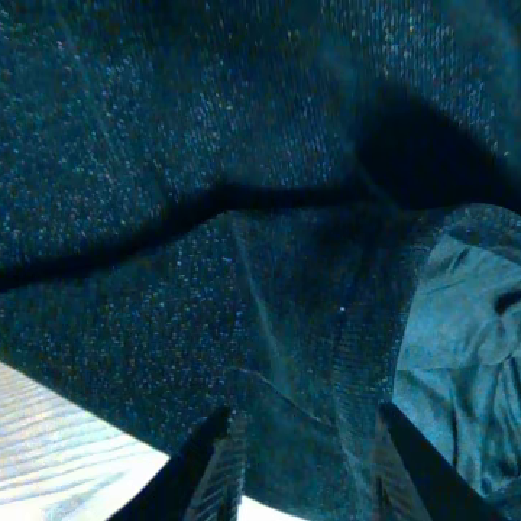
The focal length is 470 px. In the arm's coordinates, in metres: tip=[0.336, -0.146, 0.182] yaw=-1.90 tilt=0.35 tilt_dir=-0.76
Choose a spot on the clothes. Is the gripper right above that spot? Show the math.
Clothes: at (193, 145)
Where the gripper would land: (248, 274)
Offset right in the image ≈ -0.030 m
Offset up in the image ≈ 0.073 m
Image right, in the arm's axes = (cos(yaw), sin(yaw)) = (cos(-1.90), sin(-1.90)) = (-0.323, -0.946)
Image up, in the arm's axes = (-sin(yaw), cos(yaw)) = (0.946, -0.323)
Move = offset right × image right + offset up × image up = -0.030 × (-0.323, -0.946) + 0.073 × (0.946, -0.323) = (0.079, 0.005) m
New position = tip + move = (0.336, -0.146) + (0.079, 0.005) = (0.415, -0.141) m
Distance to move = √(0.079² + 0.005²) = 0.079 m
Lined up (within 0.02 m)? 0.079 ≥ 0.02, so no
